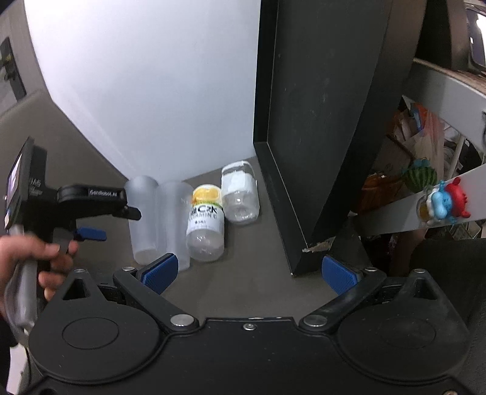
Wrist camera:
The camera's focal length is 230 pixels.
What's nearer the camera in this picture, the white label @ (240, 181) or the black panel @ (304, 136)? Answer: black panel
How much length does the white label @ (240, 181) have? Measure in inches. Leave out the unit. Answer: 2.3
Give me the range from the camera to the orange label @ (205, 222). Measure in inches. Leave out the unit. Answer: 13.3
